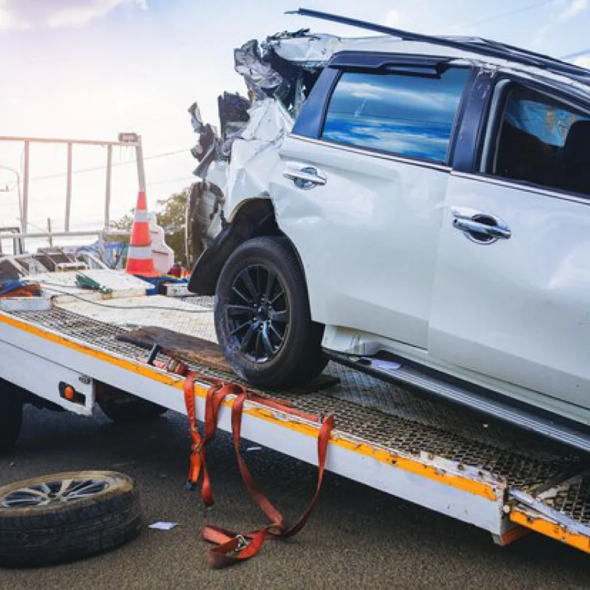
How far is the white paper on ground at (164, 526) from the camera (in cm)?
431.6
